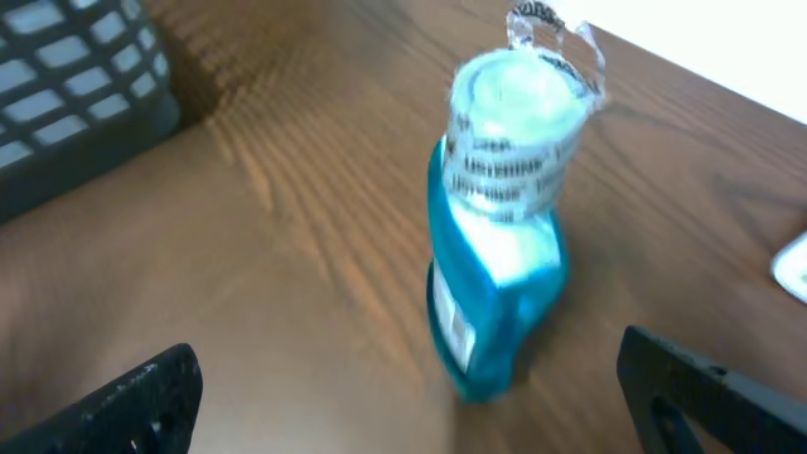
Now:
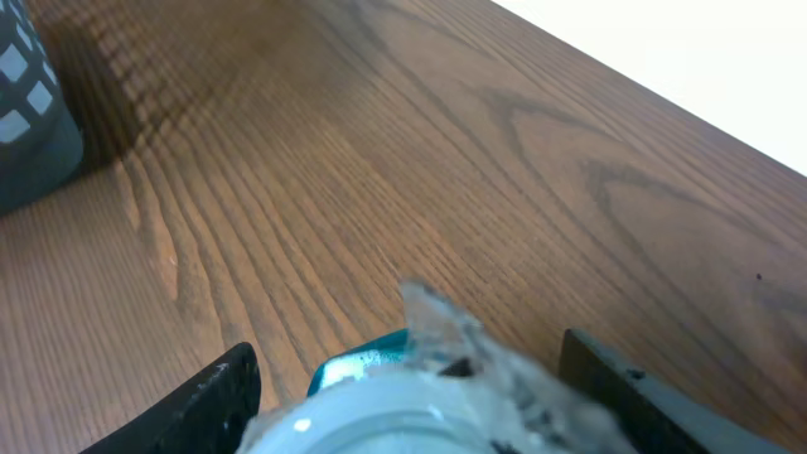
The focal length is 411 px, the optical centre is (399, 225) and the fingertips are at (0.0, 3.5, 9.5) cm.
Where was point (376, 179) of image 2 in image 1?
[416, 118]
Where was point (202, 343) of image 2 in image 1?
[297, 238]
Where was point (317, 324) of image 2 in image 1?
[381, 220]
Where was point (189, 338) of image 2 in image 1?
[288, 235]
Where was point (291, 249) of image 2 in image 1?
[355, 170]
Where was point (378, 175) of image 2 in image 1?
[418, 116]
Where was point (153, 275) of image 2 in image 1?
[252, 193]
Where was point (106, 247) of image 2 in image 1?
[212, 176]
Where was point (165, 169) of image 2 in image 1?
[247, 121]
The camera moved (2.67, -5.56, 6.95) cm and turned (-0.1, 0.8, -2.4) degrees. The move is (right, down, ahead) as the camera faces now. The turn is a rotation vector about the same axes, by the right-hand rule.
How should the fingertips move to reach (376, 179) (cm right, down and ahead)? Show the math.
Same point in image 1: (416, 118)
Lens distortion: small
With the camera's turn undone = (416, 118) rotated by (0.1, -0.8, 2.4) degrees = (415, 118)
Shift in y = 118 - 179 = -61 px
Pixels from centre = 118 - 225 = -107 px
Depth = (focal length * move down - pixels from centre * move ahead) / shift = (411 * (-5.56) - (-107) * 6.95) / (-61) = (-2285.16 - (-743.65)) / (-61) = -1541.51 / (-61) = 25.3 cm
Right of the camera = (x - centre x) * depth / focal length = (376 - 399) * 25.3 / 411 = -1.4 cm
Down from the camera = (y - centre y) * depth / focal length = (179 - 225) * 25.3 / 411 = -2.8 cm
Offset = (right, down, depth) - fingertips = (-1.4, -2.8, 25.3) - (0.0, 3.5, 9.5) = (-1.4, -6.3, 15.8) cm
Would the fingertips close on that exact spot? no
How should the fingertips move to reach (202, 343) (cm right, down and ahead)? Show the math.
Same point in image 1: (297, 238)
Lens distortion: small
With the camera's turn undone = (297, 238) rotated by (0.1, -0.8, 2.4) degrees = (290, 233)
Shift in y = 233 - 343 = -110 px
Pixels from centre = 233 - 225 = 8 px
Depth = (focal length * move down - pixels from centre * move ahead) / shift = (411 * (-5.56) - 8 * 6.95) / (-110) = (-2285.16 - 55.6) / (-110) = -2340.76 / (-110) = 21.3 cm
Right of the camera: about -10.4 cm
Down from the camera: about 6.2 cm
Offset = (right, down, depth) - fingertips = (-10.4, 6.2, 21.3) - (0.0, 3.5, 9.5) = (-10.4, 2.7, 11.8) cm
Would the fingertips close on that exact spot? no
